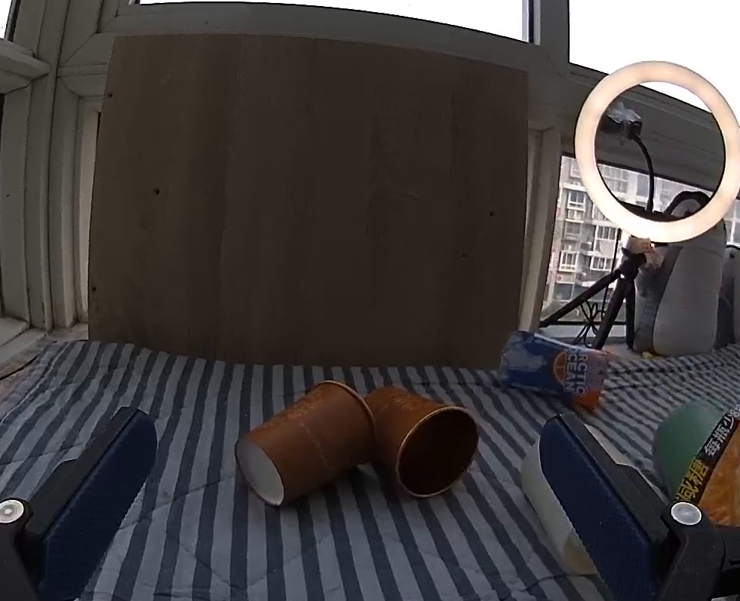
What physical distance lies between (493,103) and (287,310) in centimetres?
37.4

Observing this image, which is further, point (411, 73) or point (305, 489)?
point (411, 73)

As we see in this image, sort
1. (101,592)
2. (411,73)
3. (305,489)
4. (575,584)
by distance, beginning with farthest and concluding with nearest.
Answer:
(411,73) → (305,489) → (575,584) → (101,592)

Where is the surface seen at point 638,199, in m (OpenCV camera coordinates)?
(0.400, -0.143, 0.594)

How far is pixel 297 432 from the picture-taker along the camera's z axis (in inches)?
11.74

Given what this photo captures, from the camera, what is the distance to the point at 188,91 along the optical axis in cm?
48.9

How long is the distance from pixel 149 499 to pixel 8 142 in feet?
1.668

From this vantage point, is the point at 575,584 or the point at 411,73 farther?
the point at 411,73

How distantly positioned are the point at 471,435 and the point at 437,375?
0.626ft

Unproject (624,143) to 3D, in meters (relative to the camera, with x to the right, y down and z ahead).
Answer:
(0.381, -0.226, 0.588)

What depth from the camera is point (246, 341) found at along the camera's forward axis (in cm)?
54.1

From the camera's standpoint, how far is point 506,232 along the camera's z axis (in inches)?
22.86

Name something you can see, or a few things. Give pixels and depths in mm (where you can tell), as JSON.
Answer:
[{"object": "white cup", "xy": [555, 507]}, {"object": "wood board", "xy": [310, 197], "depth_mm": 531}]

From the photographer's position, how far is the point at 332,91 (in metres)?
0.518

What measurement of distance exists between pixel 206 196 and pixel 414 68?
0.302m

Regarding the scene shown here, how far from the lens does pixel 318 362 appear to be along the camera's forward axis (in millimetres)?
558

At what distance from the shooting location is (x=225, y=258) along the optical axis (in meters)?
0.525

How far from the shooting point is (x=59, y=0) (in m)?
0.430
